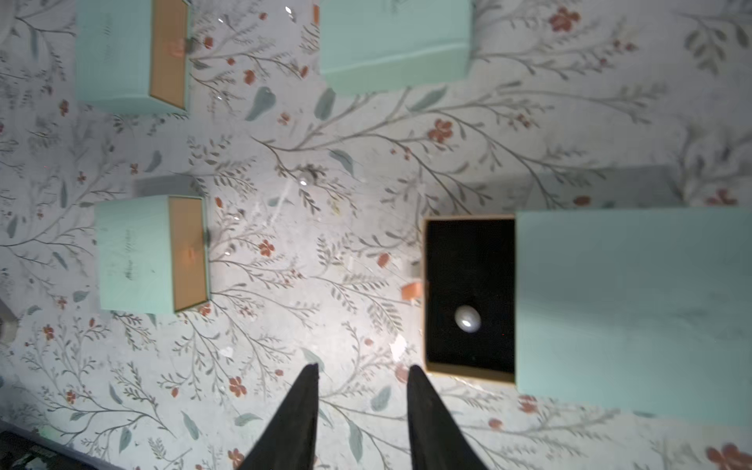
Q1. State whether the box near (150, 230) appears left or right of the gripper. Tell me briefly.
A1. To center on the box near (150, 230), the arm must translate left.

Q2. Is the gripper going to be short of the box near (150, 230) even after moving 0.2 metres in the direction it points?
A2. no

